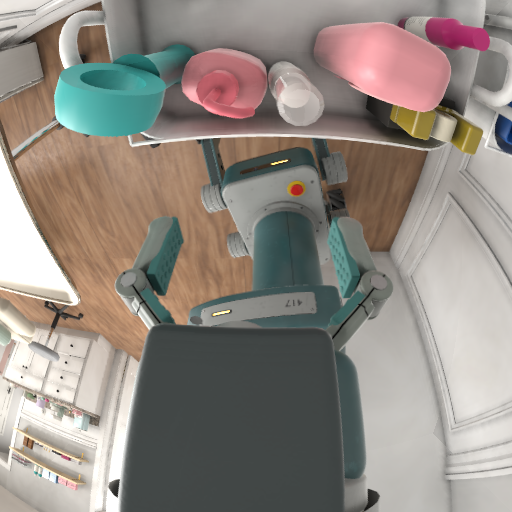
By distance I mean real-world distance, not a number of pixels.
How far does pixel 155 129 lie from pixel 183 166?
2.897ft

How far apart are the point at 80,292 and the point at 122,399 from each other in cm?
152.5

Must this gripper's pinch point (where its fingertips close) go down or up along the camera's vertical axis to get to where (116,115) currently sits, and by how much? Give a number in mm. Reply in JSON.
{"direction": "up", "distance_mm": 68}

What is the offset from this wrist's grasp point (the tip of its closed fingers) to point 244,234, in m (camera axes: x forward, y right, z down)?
(0.645, -0.033, -0.050)

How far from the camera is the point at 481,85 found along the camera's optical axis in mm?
212

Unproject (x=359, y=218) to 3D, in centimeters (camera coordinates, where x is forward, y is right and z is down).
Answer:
(128.2, 53.8, -19.5)

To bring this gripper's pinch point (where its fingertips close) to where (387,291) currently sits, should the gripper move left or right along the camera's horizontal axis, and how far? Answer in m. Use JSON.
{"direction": "right", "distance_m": 0.047}

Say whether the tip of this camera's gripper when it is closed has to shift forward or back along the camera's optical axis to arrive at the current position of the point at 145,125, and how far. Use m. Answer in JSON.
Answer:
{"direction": "forward", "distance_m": 0.027}

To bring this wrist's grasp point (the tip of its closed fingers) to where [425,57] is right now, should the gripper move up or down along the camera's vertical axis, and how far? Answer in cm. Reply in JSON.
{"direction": "up", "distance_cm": 10.8}

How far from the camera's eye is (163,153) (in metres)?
1.035

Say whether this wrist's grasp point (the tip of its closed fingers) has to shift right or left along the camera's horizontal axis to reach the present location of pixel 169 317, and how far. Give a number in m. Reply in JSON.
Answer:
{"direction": "left", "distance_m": 0.028}

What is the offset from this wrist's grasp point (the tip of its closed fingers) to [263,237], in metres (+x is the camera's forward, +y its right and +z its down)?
(0.521, 0.019, -0.032)

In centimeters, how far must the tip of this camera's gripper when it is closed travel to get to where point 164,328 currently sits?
8.4

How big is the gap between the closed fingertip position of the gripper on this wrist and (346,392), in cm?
8.4

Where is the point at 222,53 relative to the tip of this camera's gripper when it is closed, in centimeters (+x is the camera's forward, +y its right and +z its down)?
(5.9, -2.8, -16.2)

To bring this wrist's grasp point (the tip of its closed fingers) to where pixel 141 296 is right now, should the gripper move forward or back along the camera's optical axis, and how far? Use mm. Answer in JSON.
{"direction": "back", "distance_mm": 34}

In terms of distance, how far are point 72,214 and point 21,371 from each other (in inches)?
93.21

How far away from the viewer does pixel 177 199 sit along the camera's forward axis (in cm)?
122.0

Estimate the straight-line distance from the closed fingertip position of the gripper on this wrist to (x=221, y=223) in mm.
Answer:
1234

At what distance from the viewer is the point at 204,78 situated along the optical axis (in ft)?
0.527
